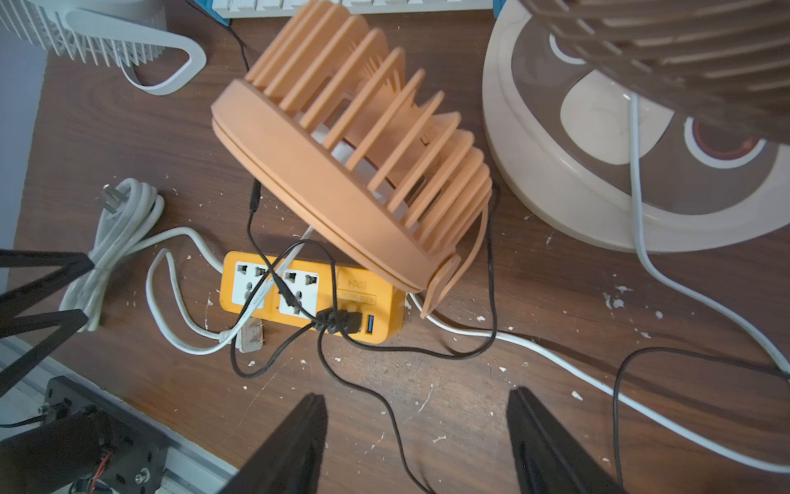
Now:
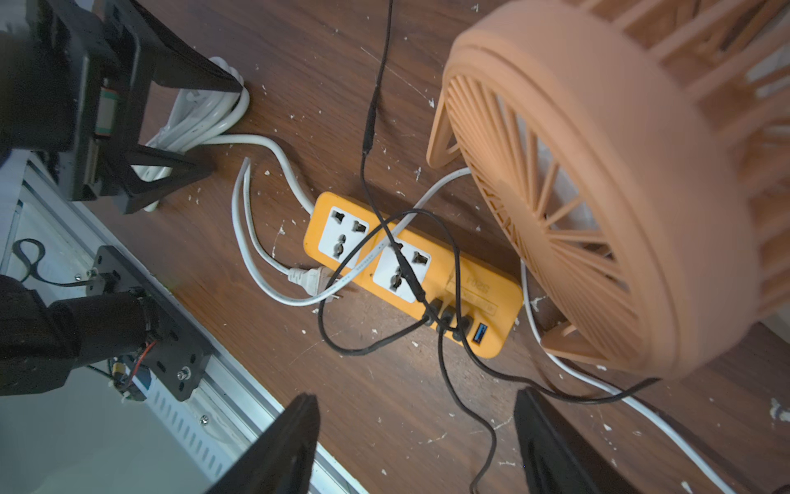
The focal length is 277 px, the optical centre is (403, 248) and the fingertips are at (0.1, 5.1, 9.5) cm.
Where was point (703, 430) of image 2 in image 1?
[570, 339]
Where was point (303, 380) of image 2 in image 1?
[254, 435]
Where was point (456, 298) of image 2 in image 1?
[334, 299]
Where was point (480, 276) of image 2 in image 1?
[356, 276]
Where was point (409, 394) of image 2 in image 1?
[345, 409]
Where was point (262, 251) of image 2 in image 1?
[195, 326]
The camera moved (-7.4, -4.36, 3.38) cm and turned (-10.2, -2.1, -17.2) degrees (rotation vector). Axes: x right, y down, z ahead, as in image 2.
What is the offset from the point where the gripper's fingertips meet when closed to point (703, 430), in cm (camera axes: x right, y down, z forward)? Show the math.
Same point in image 1: (570, 339)
Lens distortion: small
Corrected for the turn = (570, 339) rotated by (10.2, 2.1, 17.2) degrees = (548, 333)
Disparity in x = 548 - 703 = -155 px
Pixels from centre = 548 - 403 = 145 px
Depth = (focal length * move right - pixels from centre * move ahead) / disparity = (277 * (-7.4) - 145 * 3.38) / (-155) = (-2049.8 - 490.1) / (-155) = -2539.9 / (-155) = 16.4 cm
Right of the camera: about 17.8 cm
Down from the camera: about 10.1 cm
From the fingertips = (right, down, depth) - fingertips = (17.8, 10.1, 16.4) - (0.1, 5.1, 9.5) = (17.7, 5.0, 6.9) cm
Between the fingers? no
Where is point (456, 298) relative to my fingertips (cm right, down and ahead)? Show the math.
Same point in image 1: (334, 299)
Lens distortion: small
Corrected for the turn = (334, 299) rotated by (10.2, 2.1, 17.2) degrees = (341, 229)
Disparity in x = 341 - 456 = -115 px
Pixels from centre = 341 - 403 = -62 px
Depth = (focal length * move right - pixels from centre * move ahead) / disparity = (277 * (-7.4) - (-62) * 3.38) / (-115) = (-2049.8 - (-209.56)) / (-115) = -1840.24 / (-115) = 16.0 cm
Right of the camera: about 3.1 cm
Down from the camera: about 2.7 cm
From the fingertips = (right, down, depth) - fingertips = (3.1, 2.7, 16.0) - (0.1, 5.1, 9.5) = (3.0, -2.4, 6.5) cm
Between the fingers? no
